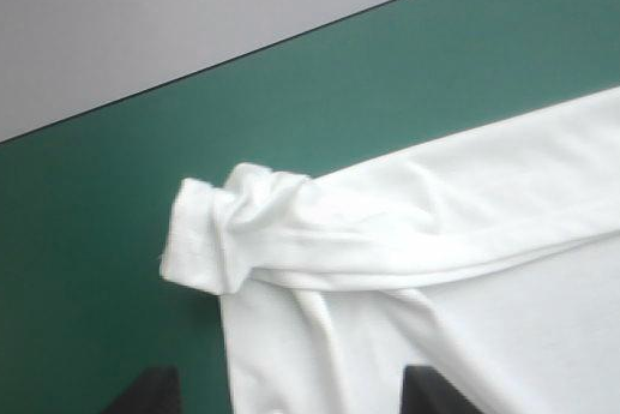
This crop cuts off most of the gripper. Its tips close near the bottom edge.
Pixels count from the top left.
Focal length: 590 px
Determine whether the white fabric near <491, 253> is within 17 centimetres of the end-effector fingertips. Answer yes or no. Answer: No
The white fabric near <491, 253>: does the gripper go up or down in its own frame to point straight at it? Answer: Down
